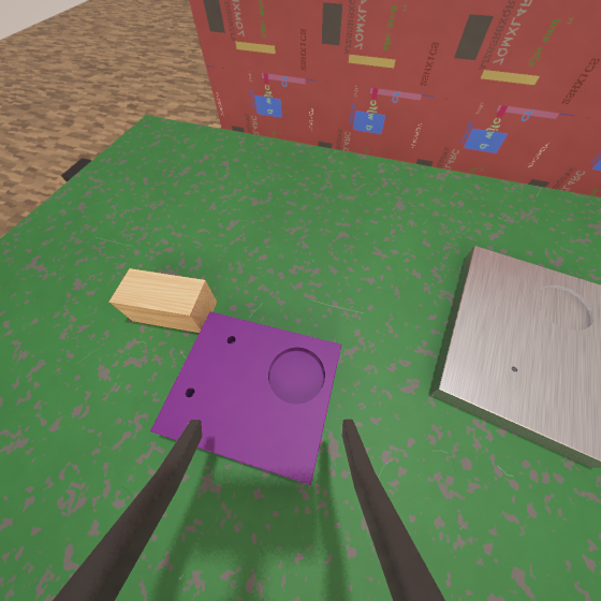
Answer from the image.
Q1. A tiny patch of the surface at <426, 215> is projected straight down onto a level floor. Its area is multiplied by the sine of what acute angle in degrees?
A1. 90

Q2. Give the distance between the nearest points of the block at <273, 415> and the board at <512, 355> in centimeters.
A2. 7.0

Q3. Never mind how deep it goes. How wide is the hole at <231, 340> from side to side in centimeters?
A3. 0.6

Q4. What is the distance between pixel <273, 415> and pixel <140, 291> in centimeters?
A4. 13.9

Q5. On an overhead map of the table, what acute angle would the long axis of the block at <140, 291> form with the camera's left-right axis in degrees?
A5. 11

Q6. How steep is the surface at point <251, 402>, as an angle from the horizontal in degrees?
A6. 0

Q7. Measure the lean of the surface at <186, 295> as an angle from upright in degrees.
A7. 90

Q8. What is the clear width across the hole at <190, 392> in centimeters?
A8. 0.6

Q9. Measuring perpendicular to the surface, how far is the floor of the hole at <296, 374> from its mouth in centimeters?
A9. 0.7

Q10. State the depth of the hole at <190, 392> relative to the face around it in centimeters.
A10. 1.2

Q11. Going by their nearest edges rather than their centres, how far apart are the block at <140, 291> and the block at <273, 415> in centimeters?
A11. 0.7

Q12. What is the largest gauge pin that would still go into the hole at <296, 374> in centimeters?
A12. 3.9

